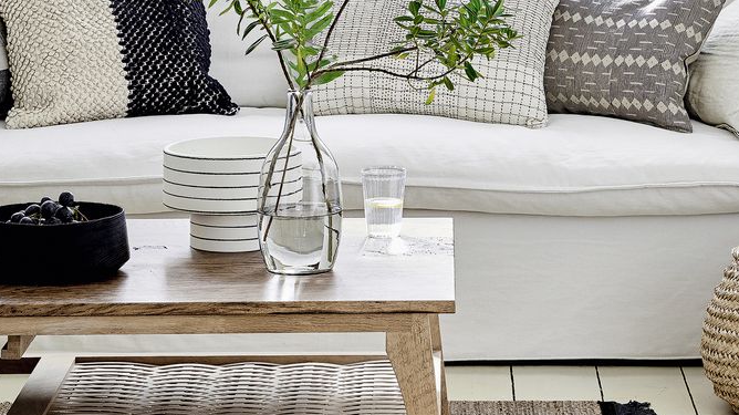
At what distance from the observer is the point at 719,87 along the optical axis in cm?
328

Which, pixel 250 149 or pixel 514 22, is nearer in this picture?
pixel 250 149

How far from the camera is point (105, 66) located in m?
3.40

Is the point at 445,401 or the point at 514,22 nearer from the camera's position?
the point at 445,401

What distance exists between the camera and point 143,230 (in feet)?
8.63

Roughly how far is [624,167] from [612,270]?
0.71 feet

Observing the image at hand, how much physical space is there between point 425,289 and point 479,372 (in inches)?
38.8

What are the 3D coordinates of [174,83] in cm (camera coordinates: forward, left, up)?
(345, 43, 28)

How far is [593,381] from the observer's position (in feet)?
10.2

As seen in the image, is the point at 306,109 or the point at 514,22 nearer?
the point at 306,109

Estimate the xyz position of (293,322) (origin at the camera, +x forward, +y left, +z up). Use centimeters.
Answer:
(218, 11, -16)

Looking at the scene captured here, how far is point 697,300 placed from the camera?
312cm

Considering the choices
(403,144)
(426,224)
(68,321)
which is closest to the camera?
(68,321)

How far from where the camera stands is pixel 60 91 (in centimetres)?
337

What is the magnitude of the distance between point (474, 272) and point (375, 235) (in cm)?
68

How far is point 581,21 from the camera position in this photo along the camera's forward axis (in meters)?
3.36

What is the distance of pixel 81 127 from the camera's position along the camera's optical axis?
333 centimetres

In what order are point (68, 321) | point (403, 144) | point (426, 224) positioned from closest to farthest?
point (68, 321) < point (426, 224) < point (403, 144)

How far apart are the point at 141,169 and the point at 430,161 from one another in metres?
0.58

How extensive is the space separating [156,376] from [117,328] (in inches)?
21.0

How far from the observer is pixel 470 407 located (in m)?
2.93

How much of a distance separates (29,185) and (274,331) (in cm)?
115

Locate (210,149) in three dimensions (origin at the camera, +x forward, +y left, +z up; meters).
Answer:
(2.52, 0.26, 0.09)
